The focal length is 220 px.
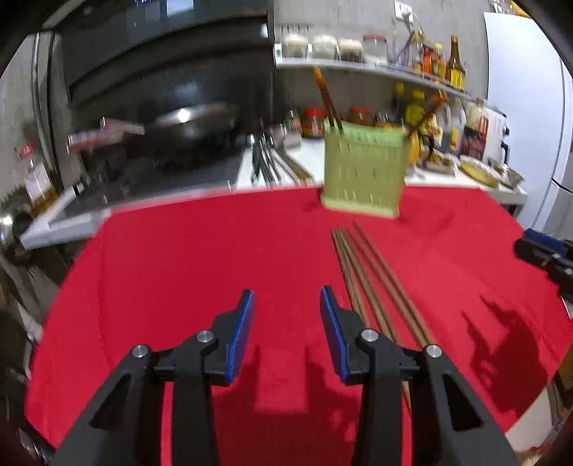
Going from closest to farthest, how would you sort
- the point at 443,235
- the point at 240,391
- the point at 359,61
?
1. the point at 240,391
2. the point at 443,235
3. the point at 359,61

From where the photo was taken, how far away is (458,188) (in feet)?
1.427

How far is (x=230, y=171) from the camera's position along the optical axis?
1.628 ft

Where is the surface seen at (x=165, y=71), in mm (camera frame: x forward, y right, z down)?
(522, -429, -606)

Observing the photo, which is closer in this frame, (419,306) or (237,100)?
(419,306)

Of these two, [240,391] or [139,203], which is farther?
[139,203]

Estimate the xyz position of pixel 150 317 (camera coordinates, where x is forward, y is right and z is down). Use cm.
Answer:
(20.8, -15.6, 8.6)

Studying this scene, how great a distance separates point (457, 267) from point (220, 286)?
323mm

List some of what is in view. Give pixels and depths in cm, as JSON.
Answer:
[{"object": "pale green utensil holder", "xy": [364, 172], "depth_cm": 31.3}, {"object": "red cloth", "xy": [179, 269], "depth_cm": 26.5}, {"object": "wok", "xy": [193, 129], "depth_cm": 43.4}]

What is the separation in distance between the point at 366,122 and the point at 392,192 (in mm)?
503

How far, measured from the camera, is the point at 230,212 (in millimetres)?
362

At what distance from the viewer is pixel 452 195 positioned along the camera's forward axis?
40.6cm

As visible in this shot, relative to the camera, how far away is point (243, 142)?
0.688m

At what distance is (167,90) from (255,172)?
1.735 feet

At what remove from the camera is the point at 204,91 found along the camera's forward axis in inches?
23.84

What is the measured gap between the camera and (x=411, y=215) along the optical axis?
0.344 m

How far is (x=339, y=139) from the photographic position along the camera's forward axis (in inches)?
11.43

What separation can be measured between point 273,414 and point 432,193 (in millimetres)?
503
